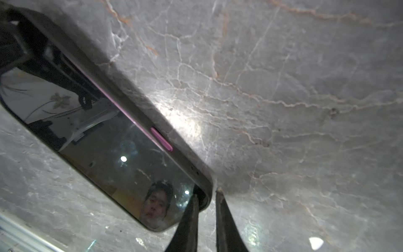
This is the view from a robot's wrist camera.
would 4cm of forward travel leave the gripper short of the grey-brown phone case seen at (139, 109)
nope
Before grasping the grey-brown phone case seen at (139, 109), what lateral and vertical alignment move is needed? In centimetres, please.
4cm left / 5cm up
